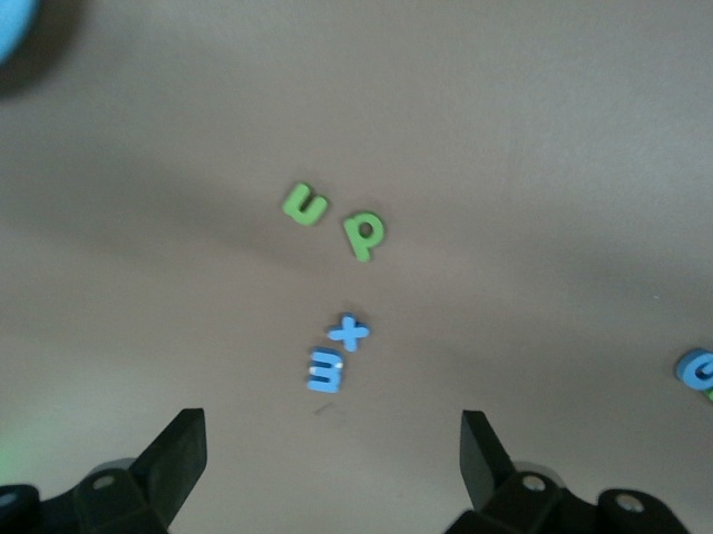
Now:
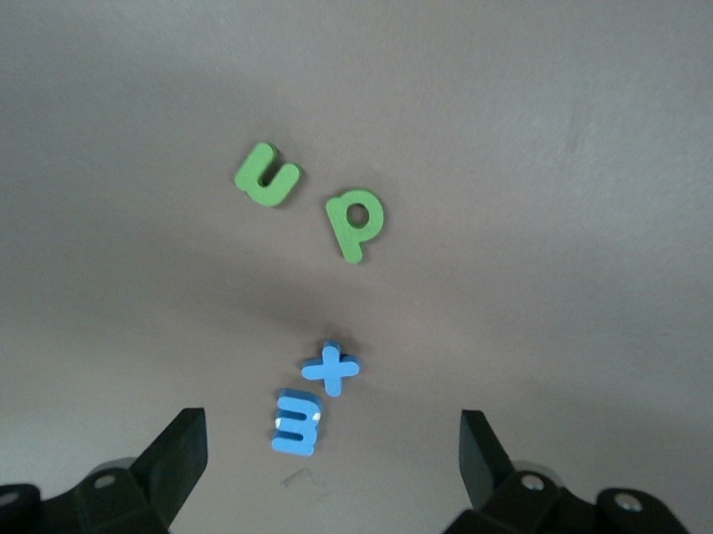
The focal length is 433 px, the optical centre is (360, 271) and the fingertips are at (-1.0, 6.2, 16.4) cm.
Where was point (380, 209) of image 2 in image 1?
[381, 226]
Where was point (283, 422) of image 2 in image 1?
[315, 369]
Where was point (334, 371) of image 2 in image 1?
[351, 334]
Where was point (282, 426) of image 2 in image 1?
[314, 372]
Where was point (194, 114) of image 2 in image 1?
[254, 163]
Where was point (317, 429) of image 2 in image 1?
[340, 374]
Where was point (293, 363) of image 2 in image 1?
[321, 329]
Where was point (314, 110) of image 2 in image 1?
[336, 160]
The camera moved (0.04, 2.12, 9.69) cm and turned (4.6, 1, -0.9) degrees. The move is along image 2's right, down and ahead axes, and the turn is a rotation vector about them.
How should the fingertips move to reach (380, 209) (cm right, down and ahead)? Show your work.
In image 1: (381, 226)
Lens distortion: small
Corrected for the turn = (381, 226) rotated by (-4.6, -1, 0.9) degrees = (374, 261)
Disparity in y = 261 − 209 = 52 px
Pixels from centre = 261 − 271 = -10 px
Depth = (focal length × move down − pixels from centre × move ahead) ÷ disparity = (433 × 2.12 − (-10) × 9.69) ÷ 52 = (917.96 − (-96.9)) ÷ 52 = 1014.86 ÷ 52 = 19.5 cm
Right of the camera = (x − centre x) × depth ÷ focal length = (380 − 360) × 19.5 ÷ 433 = 0.9 cm
Down from the camera = (y − centre y) × depth ÷ focal length = (209 − 271) × 19.5 ÷ 433 = -2.8 cm
Offset = (right, down, depth) − fingertips = (0.9, -2.8, 19.5) − (-1.0, 6.2, 16.4) = (1.9, -9.0, 3.1) cm
If I closed now, would that point be between the fingertips? no
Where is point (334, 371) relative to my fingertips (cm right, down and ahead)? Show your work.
In image 1: (351, 334)
Lens distortion: small
Corrected for the turn = (351, 334) rotated by (-4.6, -1, 0.9) degrees = (342, 370)
Disparity in x = 342 − 334 = 8 px, too small to triangulate
Depth ≈ 22.2 cm
Right of the camera = (x − centre x) × depth ÷ focal length = (334 − 360) × 22.2 ÷ 433 = -1.3 cm
Down from the camera = (y − centre y) × depth ÷ focal length = (371 − 271) × 22.2 ÷ 433 = 5.1 cm
Offset = (right, down, depth) − fingertips = (-1.3, 5.1, 22.2) − (-1.0, 6.2, 16.4) = (-0.3, -1.1, 5.8) cm
If I closed now, would that point be between the fingertips? no
